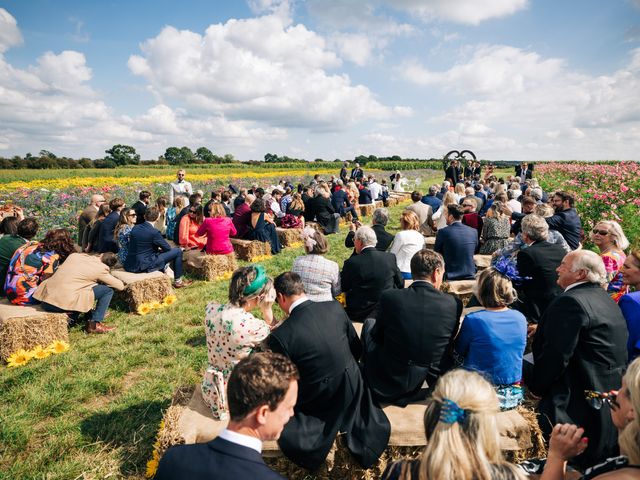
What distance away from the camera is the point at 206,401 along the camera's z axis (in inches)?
135

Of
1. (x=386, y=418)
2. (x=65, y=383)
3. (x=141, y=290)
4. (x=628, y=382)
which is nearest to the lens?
(x=628, y=382)

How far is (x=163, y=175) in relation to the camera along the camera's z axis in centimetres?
3484

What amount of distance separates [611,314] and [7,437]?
5.74 meters

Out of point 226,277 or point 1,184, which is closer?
point 226,277

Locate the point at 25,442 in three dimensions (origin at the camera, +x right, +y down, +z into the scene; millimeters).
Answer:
(-2957, 2033, 3578)

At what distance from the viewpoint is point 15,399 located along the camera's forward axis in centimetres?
418

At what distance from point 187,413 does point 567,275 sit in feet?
12.2

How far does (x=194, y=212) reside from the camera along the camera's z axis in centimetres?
912

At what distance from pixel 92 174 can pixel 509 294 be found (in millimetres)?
40843

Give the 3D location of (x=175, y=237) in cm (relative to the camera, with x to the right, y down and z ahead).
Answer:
(-399, -7, 983)

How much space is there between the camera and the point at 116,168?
49406 millimetres

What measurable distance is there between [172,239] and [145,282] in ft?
12.7

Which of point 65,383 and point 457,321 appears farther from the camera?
point 65,383

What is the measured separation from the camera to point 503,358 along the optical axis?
3.14 metres

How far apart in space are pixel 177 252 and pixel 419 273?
20.0 ft

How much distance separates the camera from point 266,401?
1.79 m

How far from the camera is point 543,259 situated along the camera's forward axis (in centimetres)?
469

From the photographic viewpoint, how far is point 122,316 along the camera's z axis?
6.47 metres

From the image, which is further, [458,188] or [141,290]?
[458,188]

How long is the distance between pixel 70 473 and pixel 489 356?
12.7 feet

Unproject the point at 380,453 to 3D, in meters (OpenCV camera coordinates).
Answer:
(0.50, 1.75, 2.92)

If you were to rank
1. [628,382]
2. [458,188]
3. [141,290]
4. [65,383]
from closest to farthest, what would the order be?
[628,382] → [65,383] → [141,290] → [458,188]
